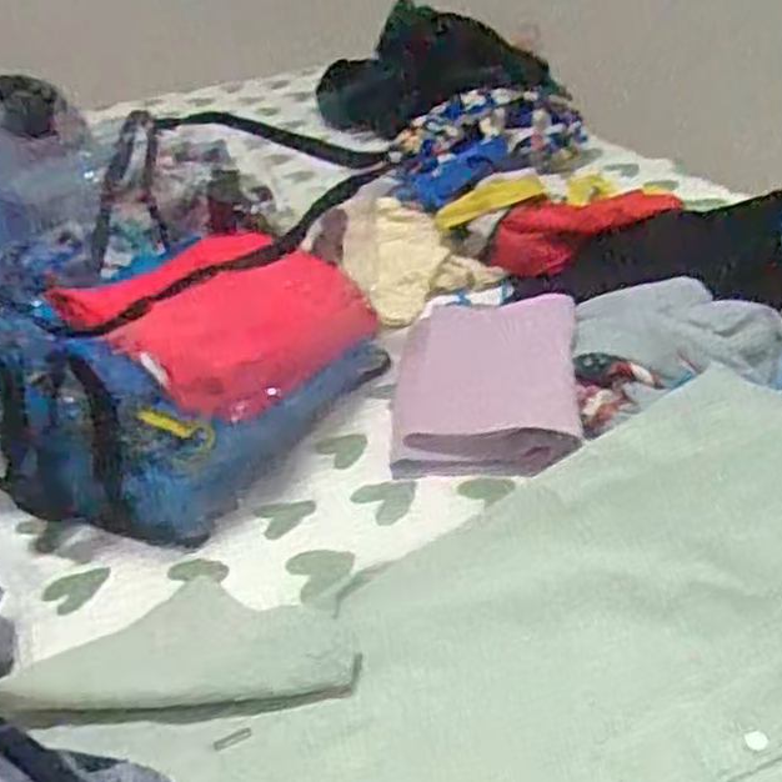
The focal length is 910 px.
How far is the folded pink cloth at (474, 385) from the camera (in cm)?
79.9
